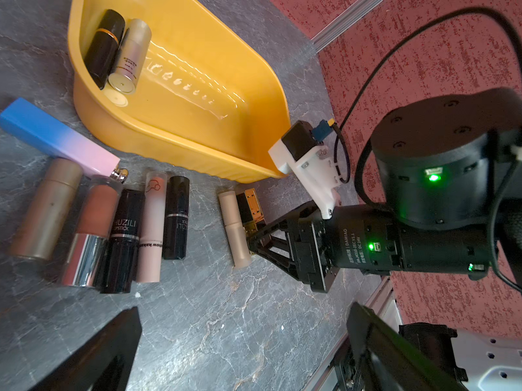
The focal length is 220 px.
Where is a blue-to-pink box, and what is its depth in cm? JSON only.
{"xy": [55, 137], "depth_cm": 15.5}
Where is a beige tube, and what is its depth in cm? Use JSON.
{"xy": [234, 230], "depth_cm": 25.7}
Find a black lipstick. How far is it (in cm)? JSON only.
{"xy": [105, 47], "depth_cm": 19.6}
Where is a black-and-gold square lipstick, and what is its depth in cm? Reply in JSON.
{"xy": [250, 208], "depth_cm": 27.3}
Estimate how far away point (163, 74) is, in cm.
25.6
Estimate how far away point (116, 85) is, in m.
0.207
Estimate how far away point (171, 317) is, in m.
0.199
